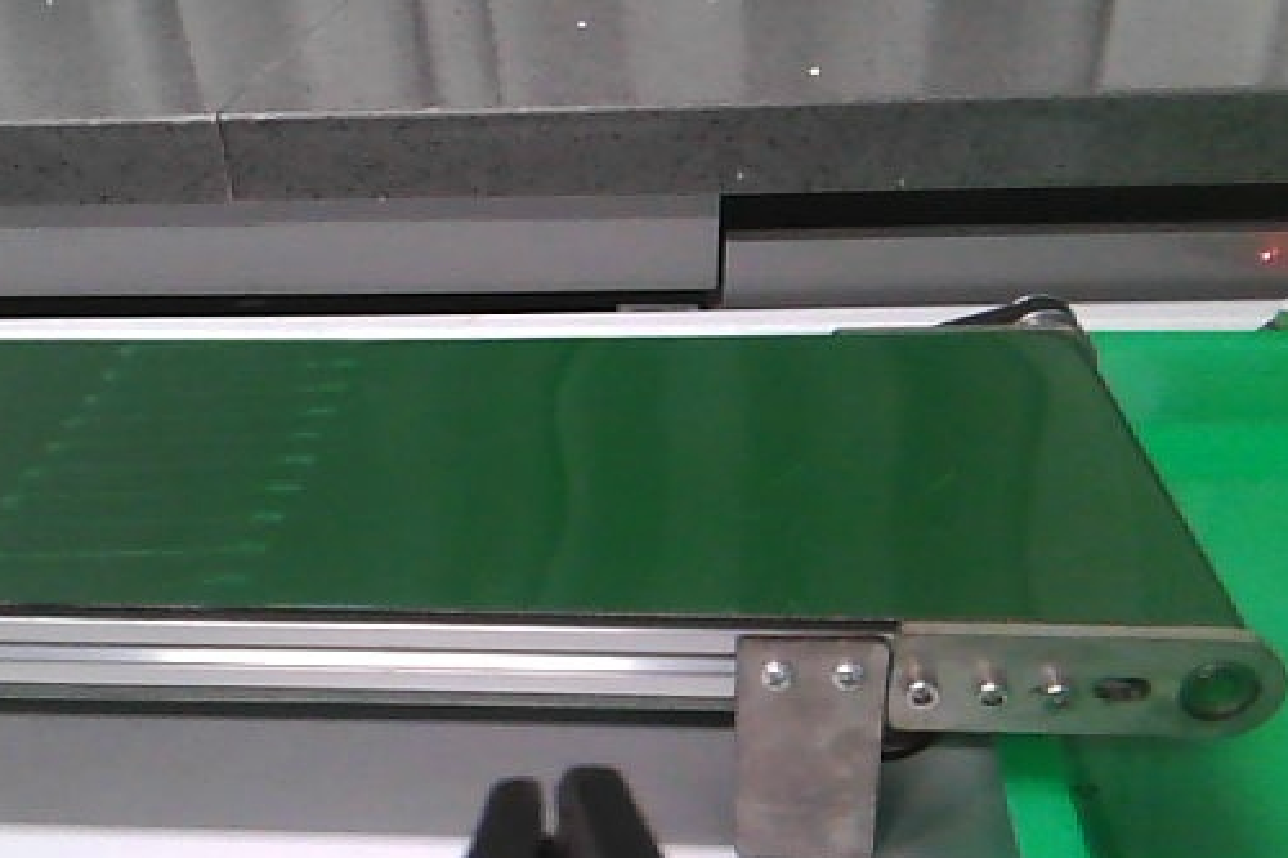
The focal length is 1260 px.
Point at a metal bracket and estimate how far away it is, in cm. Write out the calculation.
Position in the image: (807, 691)
Edges: (739, 748), (880, 750)
Apparent size = √((880 - 739)² + (750 - 748)²) = 141 px
Real size ≈ 3.2 cm
Depth = focal length × real size / apparent size = 1260 × 3.2 / 141 = 28.6 cm
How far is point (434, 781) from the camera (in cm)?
35.1
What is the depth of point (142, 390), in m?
0.402
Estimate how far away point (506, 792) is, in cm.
10.7
